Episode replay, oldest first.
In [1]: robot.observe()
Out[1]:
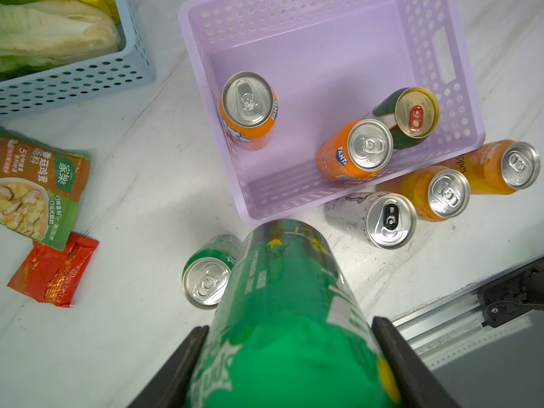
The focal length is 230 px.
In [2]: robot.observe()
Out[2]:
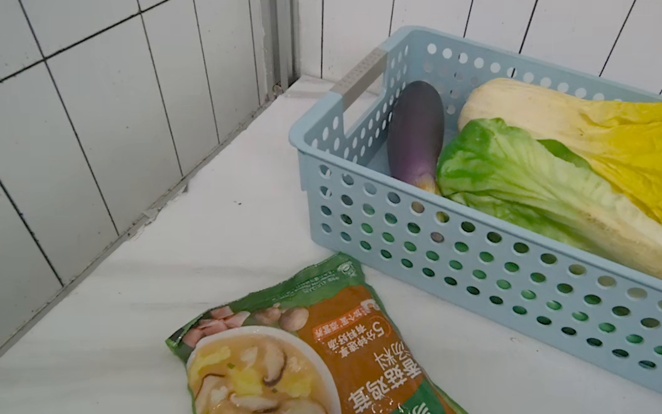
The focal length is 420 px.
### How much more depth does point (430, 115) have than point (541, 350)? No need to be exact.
101 mm.

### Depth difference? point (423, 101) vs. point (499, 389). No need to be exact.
135 mm.

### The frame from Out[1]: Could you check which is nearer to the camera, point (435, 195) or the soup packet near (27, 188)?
Point (435, 195).

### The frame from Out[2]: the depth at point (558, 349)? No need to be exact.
242 mm.

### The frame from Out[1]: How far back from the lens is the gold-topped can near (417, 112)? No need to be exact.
251 mm.

